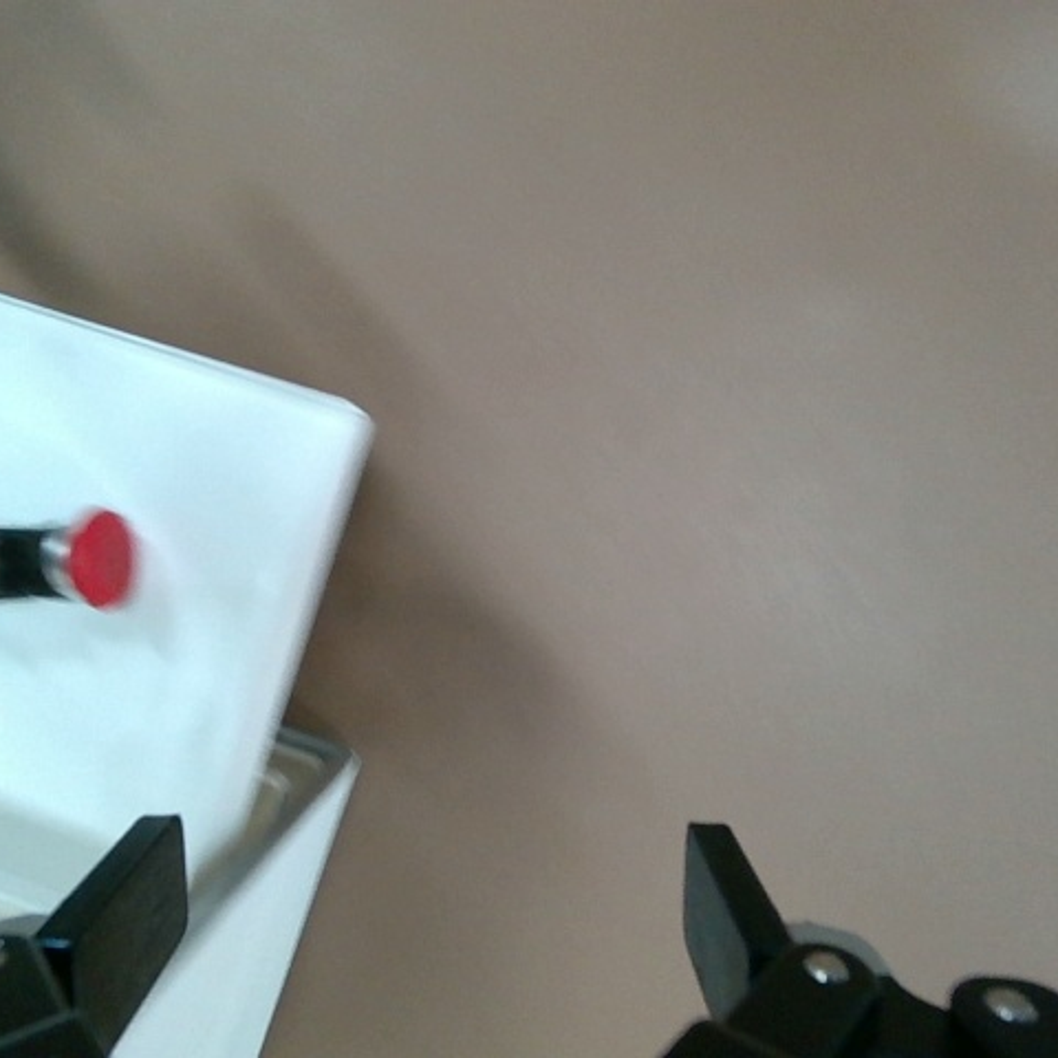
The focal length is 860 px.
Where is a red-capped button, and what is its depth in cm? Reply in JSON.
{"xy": [100, 563], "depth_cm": 32.1}
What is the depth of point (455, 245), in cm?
46.4
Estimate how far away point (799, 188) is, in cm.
44.4
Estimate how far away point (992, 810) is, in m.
0.45
